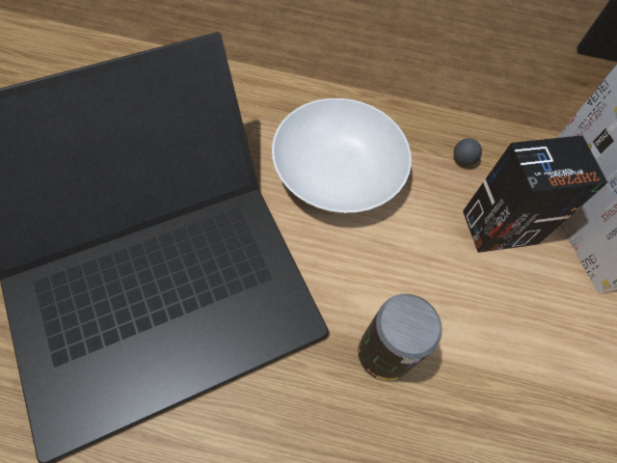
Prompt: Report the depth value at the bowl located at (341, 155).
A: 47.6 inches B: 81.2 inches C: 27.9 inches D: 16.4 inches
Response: C: 27.9 inches

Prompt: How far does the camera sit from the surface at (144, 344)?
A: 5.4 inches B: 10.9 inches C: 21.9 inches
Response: C: 21.9 inches

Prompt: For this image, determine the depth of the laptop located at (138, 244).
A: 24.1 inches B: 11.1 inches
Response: A: 24.1 inches

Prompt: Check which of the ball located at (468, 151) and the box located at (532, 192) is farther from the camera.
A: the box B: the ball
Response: B: the ball

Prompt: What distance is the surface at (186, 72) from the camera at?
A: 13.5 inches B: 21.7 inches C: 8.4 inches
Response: B: 21.7 inches

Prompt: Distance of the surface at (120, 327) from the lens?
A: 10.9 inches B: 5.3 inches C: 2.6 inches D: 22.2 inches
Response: D: 22.2 inches

